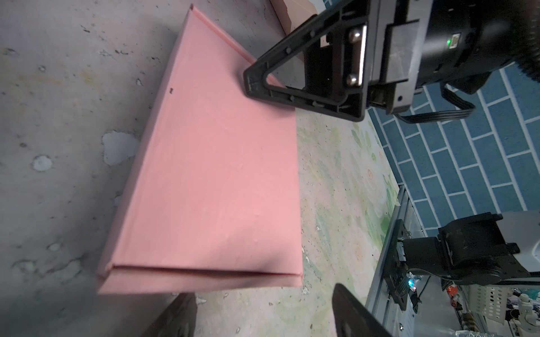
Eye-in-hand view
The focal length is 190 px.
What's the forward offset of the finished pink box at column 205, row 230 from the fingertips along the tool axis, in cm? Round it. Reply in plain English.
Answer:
1 cm along the approach axis.
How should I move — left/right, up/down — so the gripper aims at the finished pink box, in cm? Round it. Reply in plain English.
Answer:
Shift 3 cm left and 3 cm up.
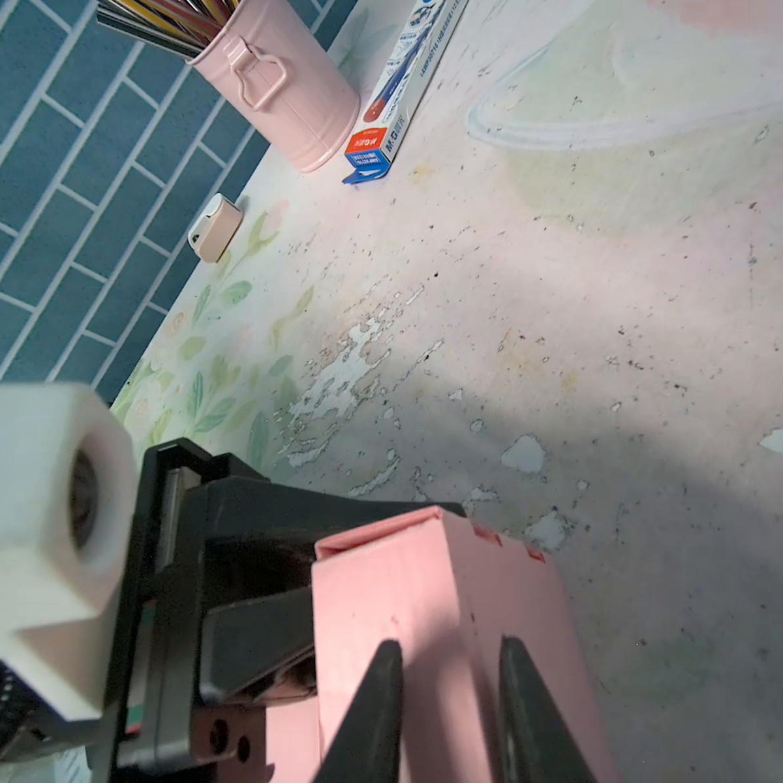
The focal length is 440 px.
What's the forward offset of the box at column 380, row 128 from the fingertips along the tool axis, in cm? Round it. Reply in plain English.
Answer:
35 cm along the approach axis.
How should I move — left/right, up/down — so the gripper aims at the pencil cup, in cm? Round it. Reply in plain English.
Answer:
Shift 14 cm left and 16 cm up.
